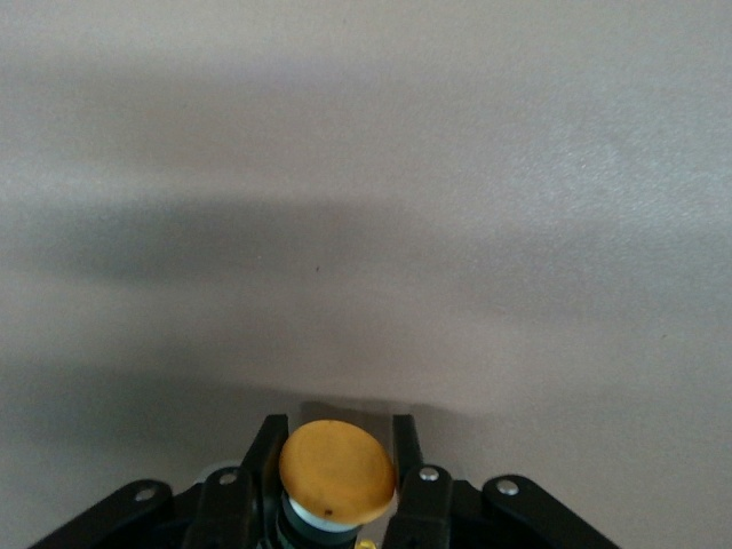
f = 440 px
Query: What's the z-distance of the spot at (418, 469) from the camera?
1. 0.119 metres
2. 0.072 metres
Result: 1
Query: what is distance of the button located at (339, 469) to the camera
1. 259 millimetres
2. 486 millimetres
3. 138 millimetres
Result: 3
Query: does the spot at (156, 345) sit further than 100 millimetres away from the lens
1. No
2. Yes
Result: 2
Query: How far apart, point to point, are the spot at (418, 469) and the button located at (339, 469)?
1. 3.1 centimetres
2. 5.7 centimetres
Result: 1
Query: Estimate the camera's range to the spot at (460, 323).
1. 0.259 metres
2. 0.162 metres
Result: 2
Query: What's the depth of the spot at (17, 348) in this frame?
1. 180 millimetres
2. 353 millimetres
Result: 1
